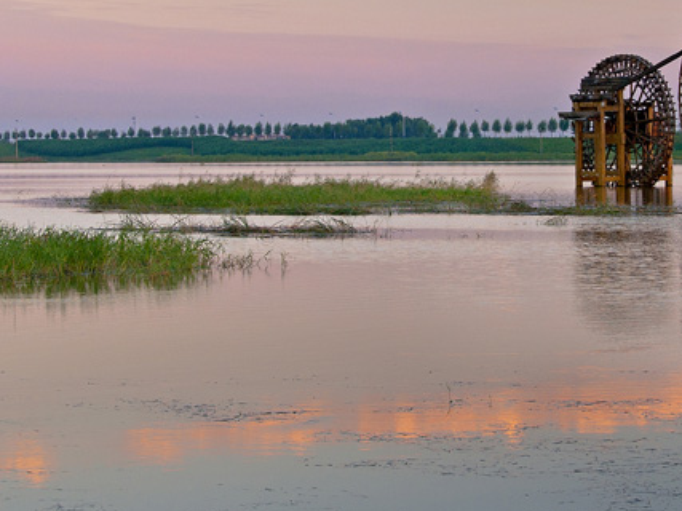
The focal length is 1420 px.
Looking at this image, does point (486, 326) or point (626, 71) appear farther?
point (626, 71)

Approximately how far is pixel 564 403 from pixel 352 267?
1477cm

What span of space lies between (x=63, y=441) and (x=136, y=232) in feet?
80.0

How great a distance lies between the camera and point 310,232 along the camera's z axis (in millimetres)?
37556

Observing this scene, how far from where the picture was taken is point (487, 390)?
13.1 meters

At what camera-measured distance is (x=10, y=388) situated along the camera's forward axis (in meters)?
13.9

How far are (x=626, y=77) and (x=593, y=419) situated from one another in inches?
2056

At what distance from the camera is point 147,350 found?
16.3 meters

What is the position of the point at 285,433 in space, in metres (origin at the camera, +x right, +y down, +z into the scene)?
(-0.43, 1.40, 11.31)

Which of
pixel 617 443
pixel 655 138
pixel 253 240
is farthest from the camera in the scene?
pixel 655 138

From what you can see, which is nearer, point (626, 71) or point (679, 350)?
point (679, 350)

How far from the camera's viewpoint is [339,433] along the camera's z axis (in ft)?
36.9

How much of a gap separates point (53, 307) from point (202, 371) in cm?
649

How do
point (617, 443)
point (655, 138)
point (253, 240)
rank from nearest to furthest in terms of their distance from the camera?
point (617, 443), point (253, 240), point (655, 138)

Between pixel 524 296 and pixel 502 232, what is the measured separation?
15.7 meters

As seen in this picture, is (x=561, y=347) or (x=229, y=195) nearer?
(x=561, y=347)

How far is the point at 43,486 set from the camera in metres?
9.88

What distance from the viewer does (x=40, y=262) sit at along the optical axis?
25316 millimetres

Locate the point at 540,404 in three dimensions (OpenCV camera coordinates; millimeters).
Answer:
(1732, 1298, 12267)

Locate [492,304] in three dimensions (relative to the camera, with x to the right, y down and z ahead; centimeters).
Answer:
(217, 70, 2028)

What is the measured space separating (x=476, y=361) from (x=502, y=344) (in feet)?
4.44

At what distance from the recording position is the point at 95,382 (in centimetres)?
1418

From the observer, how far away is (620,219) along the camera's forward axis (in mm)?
41334
